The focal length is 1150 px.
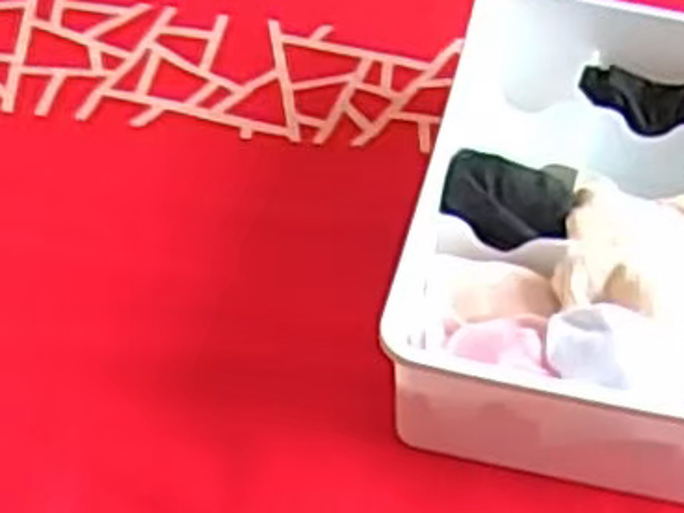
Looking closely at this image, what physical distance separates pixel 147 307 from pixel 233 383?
6.7 centimetres

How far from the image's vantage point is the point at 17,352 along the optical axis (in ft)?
1.82

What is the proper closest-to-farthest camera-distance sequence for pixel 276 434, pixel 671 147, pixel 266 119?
pixel 276 434 → pixel 671 147 → pixel 266 119

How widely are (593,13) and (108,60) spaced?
29.1 centimetres

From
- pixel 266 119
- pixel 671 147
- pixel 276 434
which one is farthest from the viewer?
pixel 266 119

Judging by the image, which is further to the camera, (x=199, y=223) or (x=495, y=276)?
(x=199, y=223)

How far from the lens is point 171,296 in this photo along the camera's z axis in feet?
1.90

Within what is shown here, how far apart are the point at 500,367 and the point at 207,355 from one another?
0.15 metres

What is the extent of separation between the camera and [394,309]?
0.52m

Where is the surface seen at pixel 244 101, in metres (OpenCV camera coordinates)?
(-0.057, -0.091, 0.685)

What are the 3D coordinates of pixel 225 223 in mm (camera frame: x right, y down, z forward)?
(-61, -17, 614)

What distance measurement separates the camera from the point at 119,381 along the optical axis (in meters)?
0.54

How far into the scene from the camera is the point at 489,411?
1.565 feet

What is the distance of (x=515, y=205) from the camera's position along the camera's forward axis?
1.828 ft

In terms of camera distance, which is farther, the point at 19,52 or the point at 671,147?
the point at 19,52

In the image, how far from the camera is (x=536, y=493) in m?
0.49

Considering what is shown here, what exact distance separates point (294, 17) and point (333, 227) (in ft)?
0.65

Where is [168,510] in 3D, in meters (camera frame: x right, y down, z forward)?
(-0.073, 0.107, 0.493)

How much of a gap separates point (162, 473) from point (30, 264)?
14.9cm

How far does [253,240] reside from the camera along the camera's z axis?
23.82 inches

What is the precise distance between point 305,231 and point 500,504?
0.617 feet

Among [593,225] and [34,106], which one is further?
[34,106]

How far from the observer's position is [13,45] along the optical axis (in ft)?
2.36
